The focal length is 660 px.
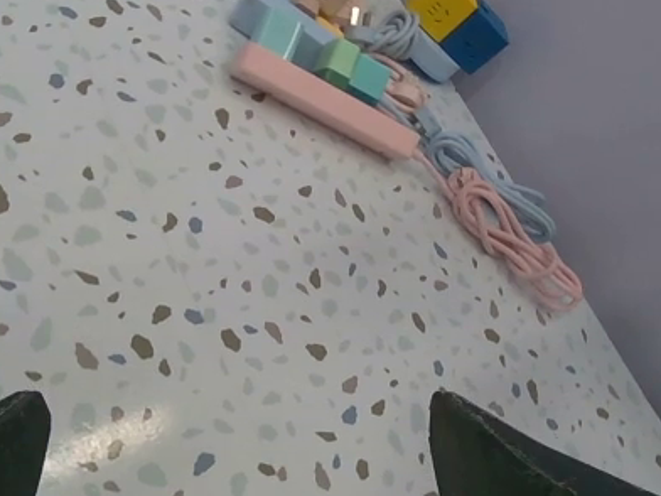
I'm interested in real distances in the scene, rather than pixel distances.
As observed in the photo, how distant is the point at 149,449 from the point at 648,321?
63.0 cm

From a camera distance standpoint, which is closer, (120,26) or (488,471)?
(488,471)

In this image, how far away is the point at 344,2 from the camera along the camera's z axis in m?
0.72

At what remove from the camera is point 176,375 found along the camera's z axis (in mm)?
440

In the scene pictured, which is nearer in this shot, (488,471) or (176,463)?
(488,471)

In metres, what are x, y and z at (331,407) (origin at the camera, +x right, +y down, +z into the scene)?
(0.000, 0.124, 0.505)

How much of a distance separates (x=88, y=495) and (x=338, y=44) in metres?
0.46

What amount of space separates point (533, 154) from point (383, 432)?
479 mm

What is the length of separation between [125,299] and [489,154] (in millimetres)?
552

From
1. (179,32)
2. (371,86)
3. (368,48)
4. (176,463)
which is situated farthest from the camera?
(368,48)

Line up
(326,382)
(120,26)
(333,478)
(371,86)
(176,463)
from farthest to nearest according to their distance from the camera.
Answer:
(371,86), (120,26), (326,382), (333,478), (176,463)

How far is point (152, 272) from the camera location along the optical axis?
471 millimetres

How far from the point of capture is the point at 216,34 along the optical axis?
652mm

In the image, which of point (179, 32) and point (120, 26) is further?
point (179, 32)

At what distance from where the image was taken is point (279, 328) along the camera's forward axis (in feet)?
1.69

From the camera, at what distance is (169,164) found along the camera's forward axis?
534 millimetres

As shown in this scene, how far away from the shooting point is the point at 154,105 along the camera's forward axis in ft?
1.82

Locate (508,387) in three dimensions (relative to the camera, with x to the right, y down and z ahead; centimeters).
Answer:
(17.1, 13.5, 64.5)

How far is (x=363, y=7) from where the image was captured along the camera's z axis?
2.635ft

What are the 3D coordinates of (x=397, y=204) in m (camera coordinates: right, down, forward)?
(0.067, -0.043, 0.684)

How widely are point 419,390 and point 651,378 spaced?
37.6 cm

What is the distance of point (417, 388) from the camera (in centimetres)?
57.0

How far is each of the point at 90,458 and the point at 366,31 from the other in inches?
22.05
